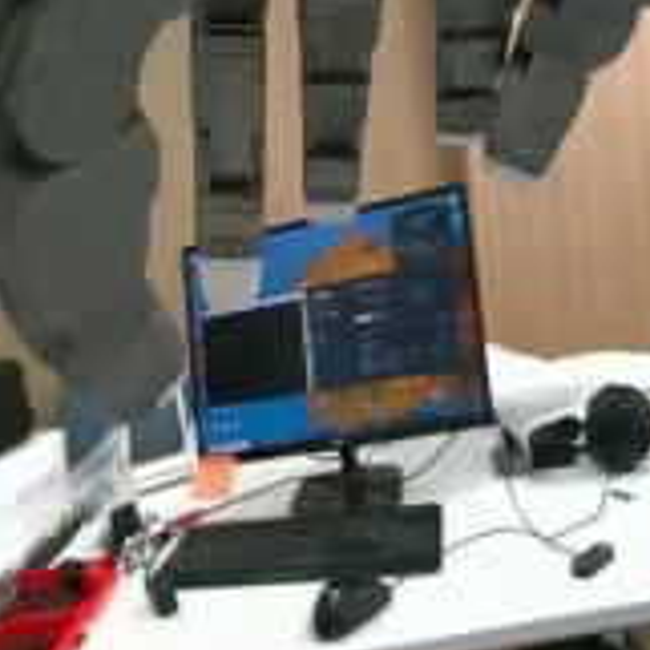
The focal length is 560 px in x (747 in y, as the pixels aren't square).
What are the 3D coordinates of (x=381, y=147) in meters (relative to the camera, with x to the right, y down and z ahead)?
(0.269, -0.642, 2.646)

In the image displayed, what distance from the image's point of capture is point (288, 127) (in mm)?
2674

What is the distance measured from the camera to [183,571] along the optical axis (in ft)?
2.794

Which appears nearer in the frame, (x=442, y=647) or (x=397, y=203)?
(x=442, y=647)

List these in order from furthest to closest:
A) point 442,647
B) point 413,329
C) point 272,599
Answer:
point 413,329 → point 272,599 → point 442,647

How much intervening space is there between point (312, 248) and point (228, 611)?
0.496 meters

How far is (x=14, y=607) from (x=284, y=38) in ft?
7.499

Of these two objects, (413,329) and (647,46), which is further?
(647,46)

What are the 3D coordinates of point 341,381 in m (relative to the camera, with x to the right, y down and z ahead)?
(0.029, 0.077, 1.008)

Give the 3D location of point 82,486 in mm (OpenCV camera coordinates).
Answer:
(-468, 235, 1058)

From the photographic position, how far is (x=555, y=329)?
97.41 inches

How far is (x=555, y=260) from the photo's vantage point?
245.7cm

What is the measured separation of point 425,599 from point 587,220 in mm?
2119

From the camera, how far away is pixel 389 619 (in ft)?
2.220

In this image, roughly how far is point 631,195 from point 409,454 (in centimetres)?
185.7

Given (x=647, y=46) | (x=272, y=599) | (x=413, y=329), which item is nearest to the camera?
(x=272, y=599)

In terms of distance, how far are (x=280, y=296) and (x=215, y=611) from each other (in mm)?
438

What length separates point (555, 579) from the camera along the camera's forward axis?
68.8cm

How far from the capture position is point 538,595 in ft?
2.190

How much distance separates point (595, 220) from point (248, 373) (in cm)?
198.9

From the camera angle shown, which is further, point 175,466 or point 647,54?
point 647,54

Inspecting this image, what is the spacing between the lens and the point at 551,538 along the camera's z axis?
2.531 ft

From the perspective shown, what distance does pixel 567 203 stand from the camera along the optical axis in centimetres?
244.3
